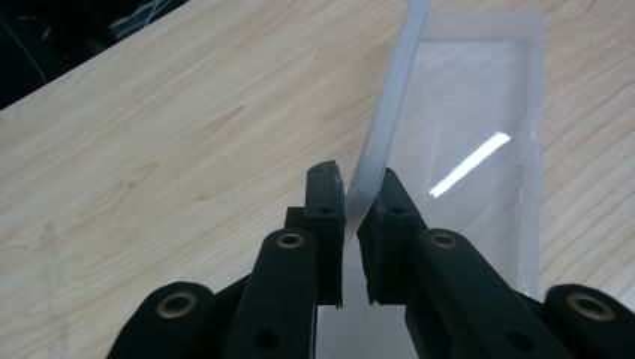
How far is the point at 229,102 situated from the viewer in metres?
0.237

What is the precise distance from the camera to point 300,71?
0.235m

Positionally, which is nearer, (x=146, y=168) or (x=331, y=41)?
(x=146, y=168)

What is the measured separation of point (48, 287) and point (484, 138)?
26.2 centimetres

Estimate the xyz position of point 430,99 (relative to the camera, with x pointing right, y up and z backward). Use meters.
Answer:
(0.066, 0.047, -0.191)

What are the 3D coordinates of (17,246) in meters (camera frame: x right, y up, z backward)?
(-0.200, -0.044, -0.215)

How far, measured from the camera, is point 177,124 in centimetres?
23.8

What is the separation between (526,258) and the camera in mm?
136

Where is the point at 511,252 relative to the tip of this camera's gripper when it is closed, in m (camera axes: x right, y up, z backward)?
(0.074, -0.024, -0.025)

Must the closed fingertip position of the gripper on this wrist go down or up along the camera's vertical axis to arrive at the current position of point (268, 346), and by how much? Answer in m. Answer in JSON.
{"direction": "down", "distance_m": 0.018}

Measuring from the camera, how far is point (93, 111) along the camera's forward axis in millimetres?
275

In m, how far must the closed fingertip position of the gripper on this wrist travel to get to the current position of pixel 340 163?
0.074

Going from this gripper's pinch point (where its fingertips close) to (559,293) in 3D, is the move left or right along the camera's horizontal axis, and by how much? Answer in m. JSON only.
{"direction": "right", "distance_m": 0.035}

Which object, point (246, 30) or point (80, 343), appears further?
point (246, 30)

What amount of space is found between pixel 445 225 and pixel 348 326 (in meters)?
0.064

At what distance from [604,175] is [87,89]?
0.380m

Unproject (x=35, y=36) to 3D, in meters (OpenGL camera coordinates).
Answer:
(-0.884, 0.449, -1.011)

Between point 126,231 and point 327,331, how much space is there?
142mm

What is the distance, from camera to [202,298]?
60mm

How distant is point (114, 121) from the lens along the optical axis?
0.852 feet

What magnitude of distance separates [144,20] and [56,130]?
1498 mm

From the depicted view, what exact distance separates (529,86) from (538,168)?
0.055m

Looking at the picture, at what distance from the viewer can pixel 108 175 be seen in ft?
0.749

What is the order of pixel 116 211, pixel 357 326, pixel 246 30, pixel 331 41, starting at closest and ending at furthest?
pixel 357 326
pixel 116 211
pixel 331 41
pixel 246 30

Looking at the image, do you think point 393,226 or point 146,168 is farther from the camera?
point 146,168

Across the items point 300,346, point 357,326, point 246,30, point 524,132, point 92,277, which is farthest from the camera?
point 246,30

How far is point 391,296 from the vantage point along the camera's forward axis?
0.081m
